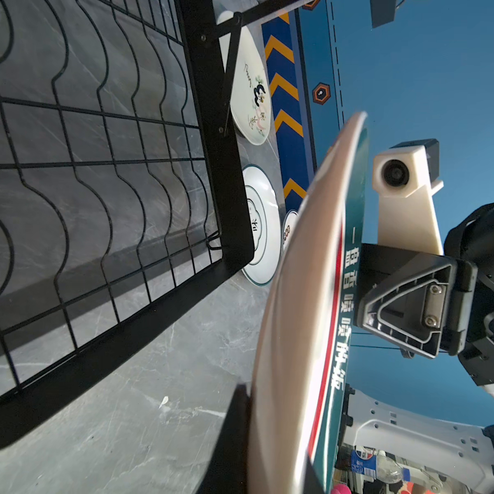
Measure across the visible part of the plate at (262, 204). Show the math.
Real size ≈ 19.8 cm
Opposite edges: (262, 170), (262, 285)
Size in the image = 285 − 170 = 115 px
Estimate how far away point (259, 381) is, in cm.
6.9
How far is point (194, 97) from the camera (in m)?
0.339
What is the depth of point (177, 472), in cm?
31.1
